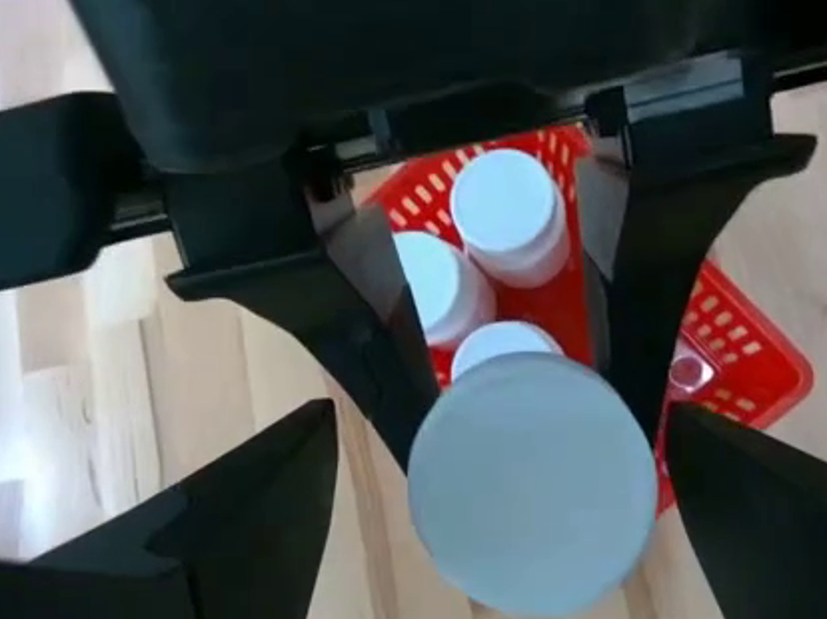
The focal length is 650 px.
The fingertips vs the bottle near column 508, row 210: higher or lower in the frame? lower
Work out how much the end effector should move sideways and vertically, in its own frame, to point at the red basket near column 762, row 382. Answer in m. 0.10 m to the right and 0.04 m down
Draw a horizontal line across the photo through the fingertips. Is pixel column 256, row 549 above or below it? below
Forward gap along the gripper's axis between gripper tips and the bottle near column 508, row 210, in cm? 12 cm
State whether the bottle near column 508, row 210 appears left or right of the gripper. right
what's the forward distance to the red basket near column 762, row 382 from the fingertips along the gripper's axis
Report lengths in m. 0.11 m
